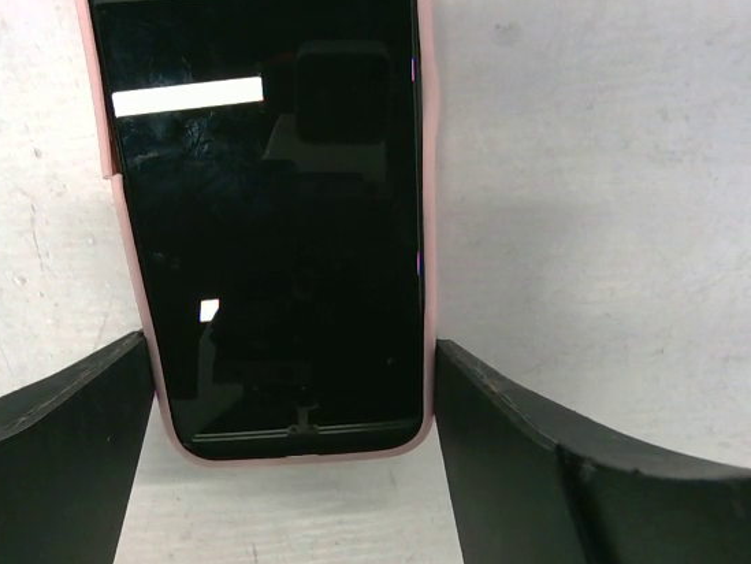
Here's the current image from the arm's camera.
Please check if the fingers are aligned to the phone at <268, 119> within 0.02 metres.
no

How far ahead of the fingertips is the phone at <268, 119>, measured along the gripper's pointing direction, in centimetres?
Close to 2.7 centimetres.

